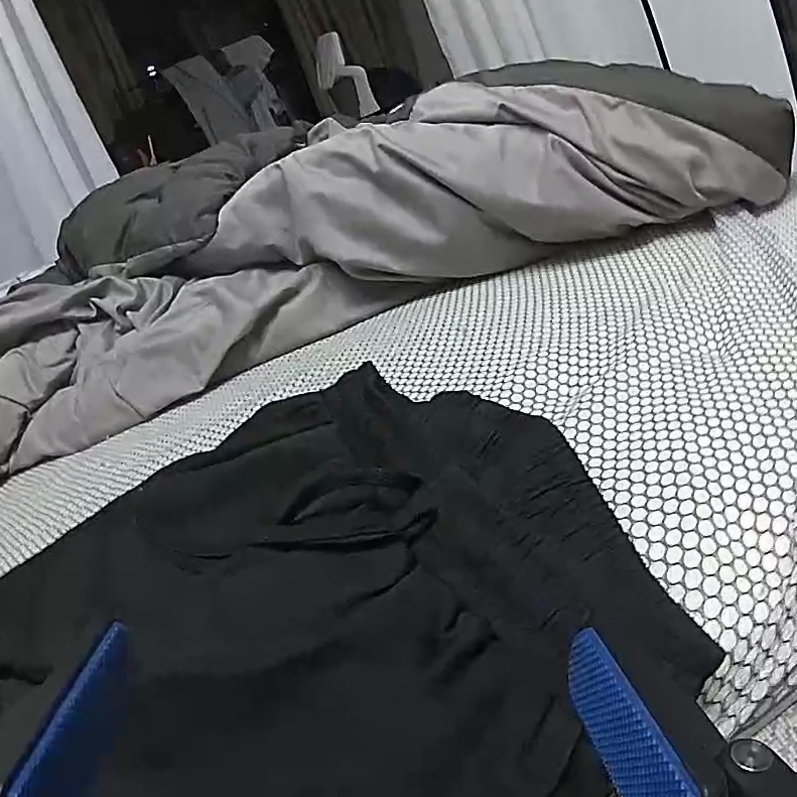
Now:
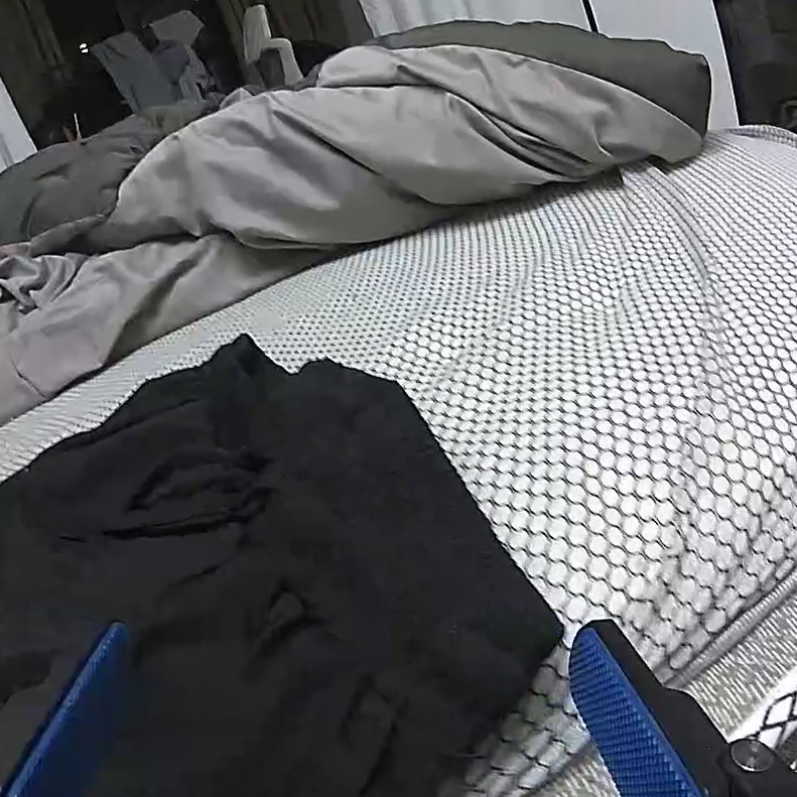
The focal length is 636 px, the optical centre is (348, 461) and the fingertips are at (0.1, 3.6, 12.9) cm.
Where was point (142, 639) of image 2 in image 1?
[313, 652]
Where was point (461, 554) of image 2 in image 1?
[620, 579]
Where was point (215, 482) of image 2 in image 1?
[367, 502]
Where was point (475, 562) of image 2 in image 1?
[630, 590]
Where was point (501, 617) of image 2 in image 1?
[662, 634]
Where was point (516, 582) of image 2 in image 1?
[672, 610]
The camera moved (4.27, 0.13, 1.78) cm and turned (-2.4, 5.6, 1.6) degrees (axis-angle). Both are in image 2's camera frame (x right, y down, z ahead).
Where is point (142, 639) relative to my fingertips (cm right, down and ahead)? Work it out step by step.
Same point in image 1: (313, 652)
Lens distortion: too large to triangulate
Depth: about 23.8 cm
Right of the camera: about -8.2 cm
Down from the camera: about 7.1 cm
From the fingertips = (right, down, depth) - fingertips = (-8.2, 7.1, 23.8) - (0.1, 3.6, 12.9) = (-8.3, 3.5, 10.9) cm
Between the fingers? no
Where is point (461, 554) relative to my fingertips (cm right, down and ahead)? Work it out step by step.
Same point in image 1: (620, 579)
Lens distortion: too large to triangulate
Depth: about 21.4 cm
Right of the camera = (x - centre x) * depth / focal length = (461 - 348) * 21.4 / 636 = 3.8 cm
Down from the camera = (y - centre y) * depth / focal length = (554 - 461) * 21.4 / 636 = 3.1 cm
From the fingertips = (right, down, depth) - fingertips = (3.8, 3.1, 21.4) - (0.1, 3.6, 12.9) = (3.7, -0.5, 8.5) cm
Between the fingers? no
